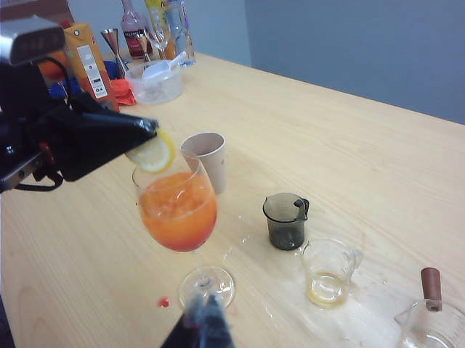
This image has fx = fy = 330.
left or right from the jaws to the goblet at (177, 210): left
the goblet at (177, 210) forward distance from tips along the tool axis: 7 inches
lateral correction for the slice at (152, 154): left 3 inches
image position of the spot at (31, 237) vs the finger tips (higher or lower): higher
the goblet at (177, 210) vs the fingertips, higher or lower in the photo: higher
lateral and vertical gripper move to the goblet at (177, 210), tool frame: left 2 inches, then down 4 inches
